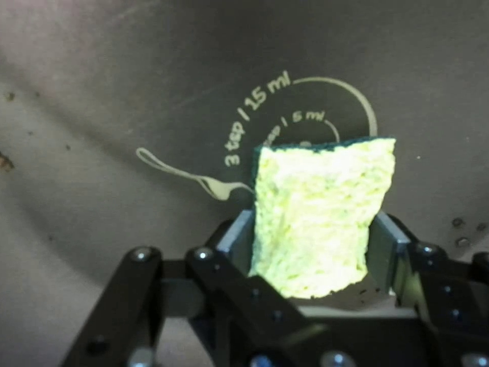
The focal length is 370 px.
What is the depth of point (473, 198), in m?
0.17
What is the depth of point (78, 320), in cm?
19.3
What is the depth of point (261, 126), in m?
0.14
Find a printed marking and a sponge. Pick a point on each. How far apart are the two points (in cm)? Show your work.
Printed marking: at (314, 79), depth ≈ 13.2 cm
Sponge: at (321, 182), depth ≈ 13.5 cm
Offset in the image plane ≈ 3.7 cm
Depth offset = 13.5 - 13.2 = 0.3 cm
Total distance = sqrt(offset in the image plane^2 + depth offset^2) = sqrt(3.7^2 + 0.3^2) = 3.7 cm
